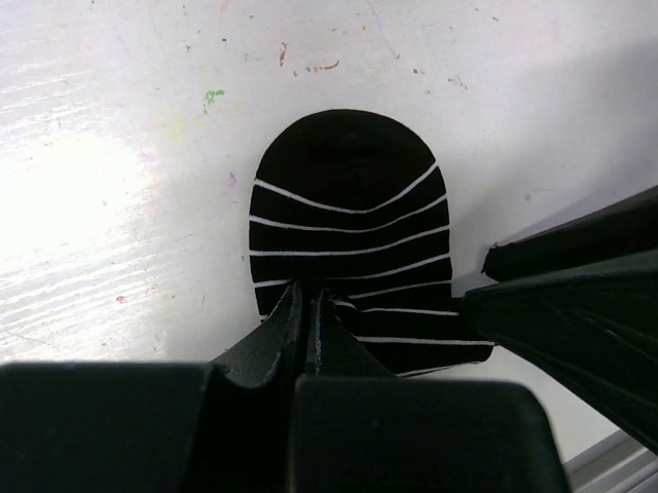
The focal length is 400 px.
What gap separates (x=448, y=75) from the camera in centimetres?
17.0

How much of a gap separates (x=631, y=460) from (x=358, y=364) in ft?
0.745

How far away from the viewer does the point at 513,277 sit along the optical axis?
16.9cm

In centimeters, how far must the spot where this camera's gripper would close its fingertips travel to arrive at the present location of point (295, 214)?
3.1

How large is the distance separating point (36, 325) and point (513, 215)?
0.195 m

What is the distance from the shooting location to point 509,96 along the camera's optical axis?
0.179m

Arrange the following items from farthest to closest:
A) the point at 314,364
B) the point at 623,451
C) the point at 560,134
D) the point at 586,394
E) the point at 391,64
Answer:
the point at 623,451, the point at 560,134, the point at 391,64, the point at 586,394, the point at 314,364

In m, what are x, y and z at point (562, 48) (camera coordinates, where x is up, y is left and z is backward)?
(0.093, -0.109, -0.185)

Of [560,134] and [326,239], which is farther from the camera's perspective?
[560,134]

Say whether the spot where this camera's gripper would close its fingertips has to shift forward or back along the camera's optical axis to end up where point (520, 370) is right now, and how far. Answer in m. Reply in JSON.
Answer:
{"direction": "forward", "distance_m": 0.042}

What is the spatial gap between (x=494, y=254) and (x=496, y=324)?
4.2 cm

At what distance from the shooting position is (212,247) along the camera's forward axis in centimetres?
14.9

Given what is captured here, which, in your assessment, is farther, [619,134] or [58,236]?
[619,134]

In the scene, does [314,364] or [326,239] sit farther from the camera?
[326,239]

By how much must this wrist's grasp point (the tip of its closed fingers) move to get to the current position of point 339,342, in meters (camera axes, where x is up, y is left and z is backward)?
(-0.004, -0.009, 0.057)

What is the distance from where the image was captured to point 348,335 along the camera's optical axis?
3.84 inches

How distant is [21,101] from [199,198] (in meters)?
0.063

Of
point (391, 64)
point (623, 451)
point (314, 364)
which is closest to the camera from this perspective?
point (314, 364)

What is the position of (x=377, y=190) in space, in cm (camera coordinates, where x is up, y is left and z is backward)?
(2.3, -2.0, -15.7)

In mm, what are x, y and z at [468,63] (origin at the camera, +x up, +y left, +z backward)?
(80, -61, -172)

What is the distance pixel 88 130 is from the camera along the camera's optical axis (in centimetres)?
13.5

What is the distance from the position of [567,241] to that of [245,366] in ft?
0.431

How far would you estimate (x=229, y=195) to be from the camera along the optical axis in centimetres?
14.9

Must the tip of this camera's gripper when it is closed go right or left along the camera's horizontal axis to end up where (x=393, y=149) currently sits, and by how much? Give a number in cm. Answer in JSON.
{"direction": "right", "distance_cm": 3.2}

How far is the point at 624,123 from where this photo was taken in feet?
0.649

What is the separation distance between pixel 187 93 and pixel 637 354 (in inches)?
6.48

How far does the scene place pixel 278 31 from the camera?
14.9cm
